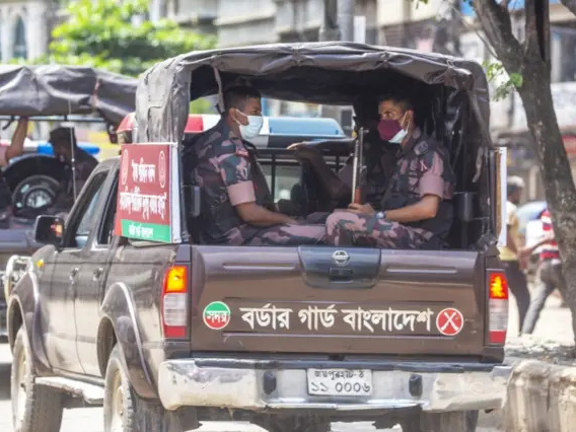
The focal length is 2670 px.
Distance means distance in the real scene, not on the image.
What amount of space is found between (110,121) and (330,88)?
739 cm

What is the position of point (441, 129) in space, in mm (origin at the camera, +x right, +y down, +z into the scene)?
(850, -480, 14765)

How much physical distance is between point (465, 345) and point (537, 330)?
17774 millimetres

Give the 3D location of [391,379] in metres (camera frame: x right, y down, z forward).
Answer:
(0.47, 0.75, 12.14)

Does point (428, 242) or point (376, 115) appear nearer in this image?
point (428, 242)

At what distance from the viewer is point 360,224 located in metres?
13.0

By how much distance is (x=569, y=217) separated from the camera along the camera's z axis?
18.8 metres

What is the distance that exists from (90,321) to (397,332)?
2288 millimetres

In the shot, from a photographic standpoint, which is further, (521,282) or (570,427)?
(521,282)

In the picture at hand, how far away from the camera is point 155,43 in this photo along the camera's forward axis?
73.8 meters

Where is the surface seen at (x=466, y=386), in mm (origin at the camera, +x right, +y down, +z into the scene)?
(821, 784, 12238)

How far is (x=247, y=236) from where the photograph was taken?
43.3ft

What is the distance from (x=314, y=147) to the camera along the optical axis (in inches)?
649

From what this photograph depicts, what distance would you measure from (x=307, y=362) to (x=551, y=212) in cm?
724

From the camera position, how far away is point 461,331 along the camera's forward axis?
12.4 meters

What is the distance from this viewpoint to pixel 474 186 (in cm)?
1384

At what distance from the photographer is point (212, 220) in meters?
13.3

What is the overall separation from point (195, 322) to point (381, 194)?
3548 millimetres

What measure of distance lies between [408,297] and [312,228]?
1.06 m

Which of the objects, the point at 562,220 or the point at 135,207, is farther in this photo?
the point at 562,220

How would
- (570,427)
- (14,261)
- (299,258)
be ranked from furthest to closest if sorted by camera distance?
1. (14,261)
2. (570,427)
3. (299,258)

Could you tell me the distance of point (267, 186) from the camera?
1459cm

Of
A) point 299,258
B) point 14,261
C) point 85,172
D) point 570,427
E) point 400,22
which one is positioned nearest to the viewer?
point 299,258
